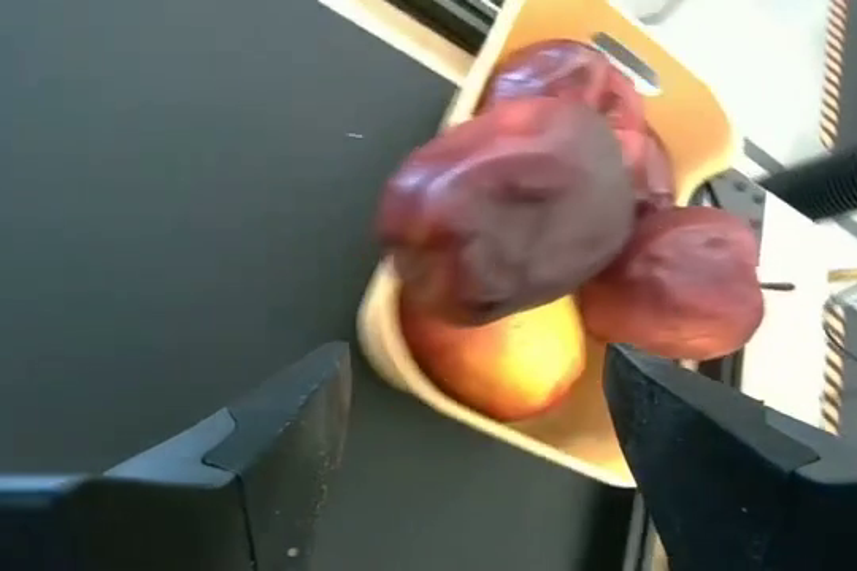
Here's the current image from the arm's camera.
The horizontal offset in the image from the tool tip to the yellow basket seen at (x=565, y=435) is 1.8 inches to the right.
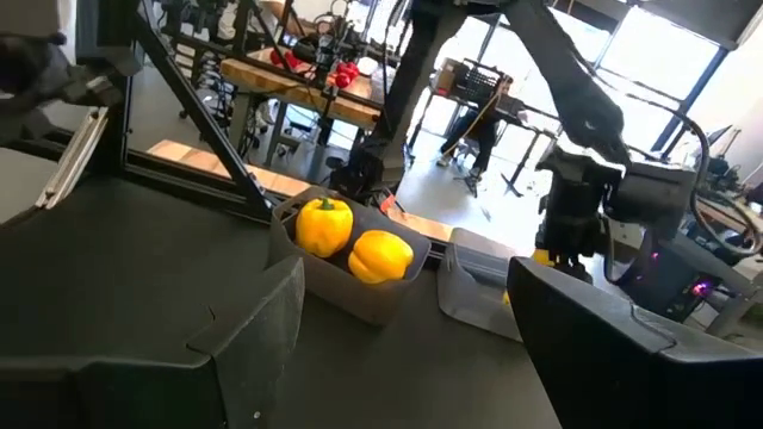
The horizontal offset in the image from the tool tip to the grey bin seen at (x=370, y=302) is 0.9 inches to the left.
